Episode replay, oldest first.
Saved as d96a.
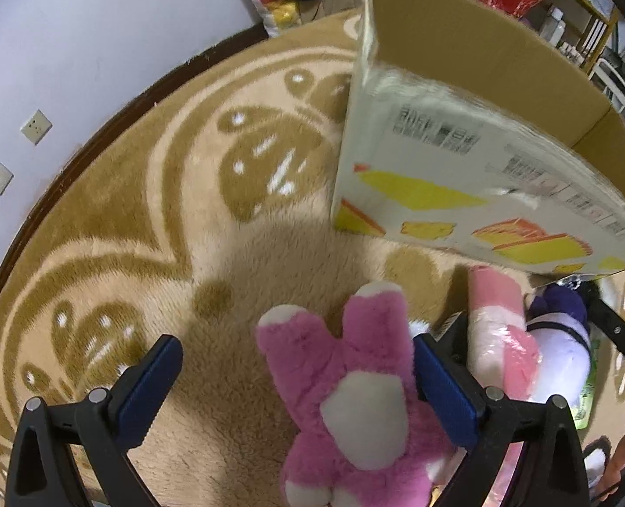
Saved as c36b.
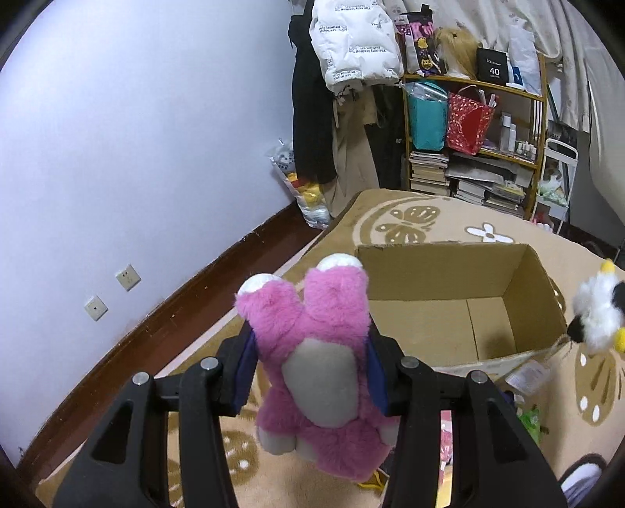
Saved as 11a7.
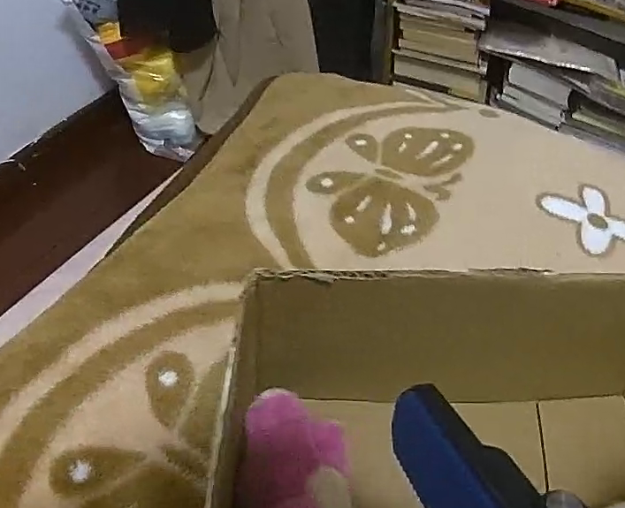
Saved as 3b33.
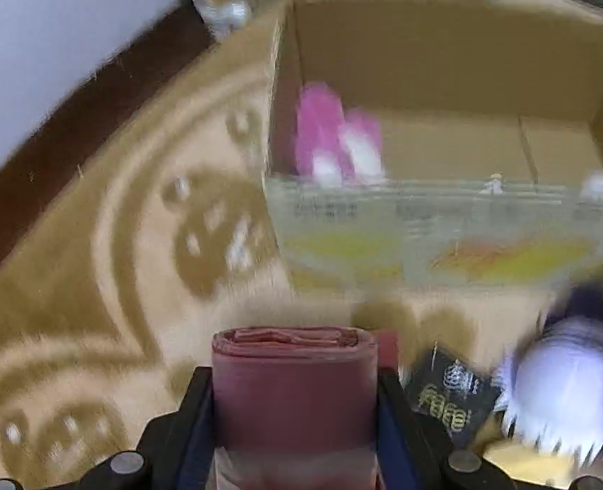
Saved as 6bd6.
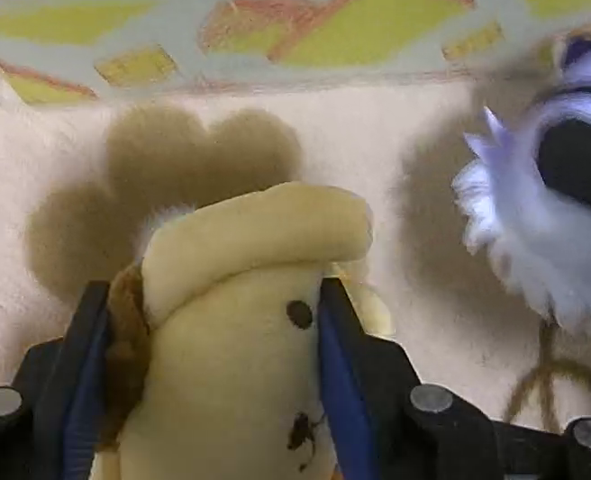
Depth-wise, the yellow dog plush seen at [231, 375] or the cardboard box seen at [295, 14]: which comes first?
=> the yellow dog plush
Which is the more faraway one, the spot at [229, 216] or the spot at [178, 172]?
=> the spot at [178, 172]
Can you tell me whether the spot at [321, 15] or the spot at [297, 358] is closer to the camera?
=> the spot at [297, 358]
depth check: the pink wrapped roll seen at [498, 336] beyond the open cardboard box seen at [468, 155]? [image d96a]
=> yep
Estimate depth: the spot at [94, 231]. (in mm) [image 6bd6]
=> 191 mm
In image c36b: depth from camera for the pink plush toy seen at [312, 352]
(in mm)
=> 93 mm
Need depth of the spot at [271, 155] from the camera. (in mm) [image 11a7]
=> 489 mm
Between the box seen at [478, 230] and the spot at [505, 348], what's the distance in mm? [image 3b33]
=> 90 mm
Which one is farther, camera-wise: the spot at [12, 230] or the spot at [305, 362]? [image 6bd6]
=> the spot at [12, 230]
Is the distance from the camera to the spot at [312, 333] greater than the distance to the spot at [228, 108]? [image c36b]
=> nope
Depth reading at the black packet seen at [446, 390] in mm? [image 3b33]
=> 202 mm
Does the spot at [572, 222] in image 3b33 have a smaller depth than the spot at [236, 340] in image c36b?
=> nope
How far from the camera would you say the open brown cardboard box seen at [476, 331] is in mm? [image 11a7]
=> 241 mm
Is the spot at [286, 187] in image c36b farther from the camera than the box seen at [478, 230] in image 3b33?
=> yep
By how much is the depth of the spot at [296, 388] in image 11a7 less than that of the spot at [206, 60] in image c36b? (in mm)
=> 413 mm
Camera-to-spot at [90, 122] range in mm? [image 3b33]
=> 1059 mm
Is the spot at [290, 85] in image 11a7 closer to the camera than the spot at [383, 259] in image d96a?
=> nope
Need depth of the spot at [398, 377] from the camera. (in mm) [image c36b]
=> 72 mm
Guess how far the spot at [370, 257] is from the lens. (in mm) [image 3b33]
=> 212 mm
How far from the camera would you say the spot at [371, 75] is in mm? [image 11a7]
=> 1201 mm
